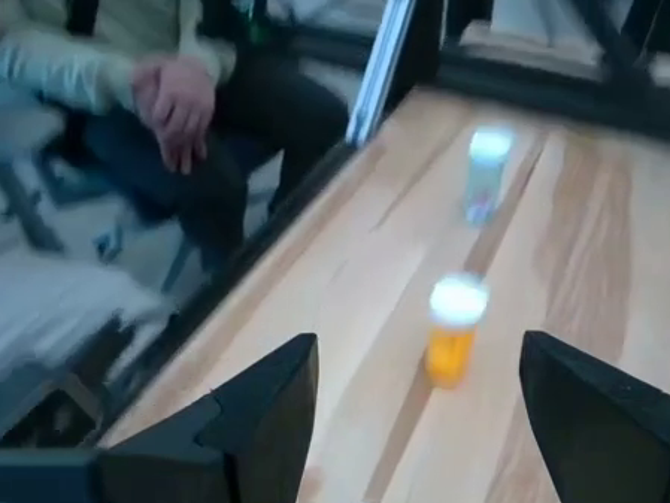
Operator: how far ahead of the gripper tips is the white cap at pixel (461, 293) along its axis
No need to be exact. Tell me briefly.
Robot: 12 cm ahead.
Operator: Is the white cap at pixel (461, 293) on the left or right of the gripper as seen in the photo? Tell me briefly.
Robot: right
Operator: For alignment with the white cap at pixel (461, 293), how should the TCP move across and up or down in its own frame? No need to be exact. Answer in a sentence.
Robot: Move 3 cm to the right and 4 cm down.
